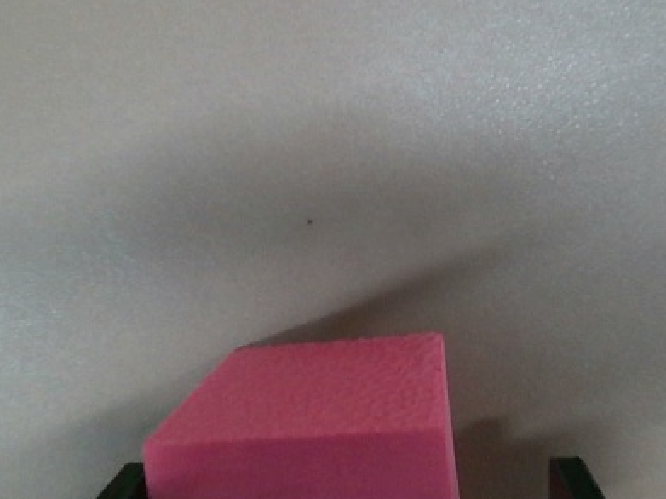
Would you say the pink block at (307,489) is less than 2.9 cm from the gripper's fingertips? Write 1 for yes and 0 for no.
0
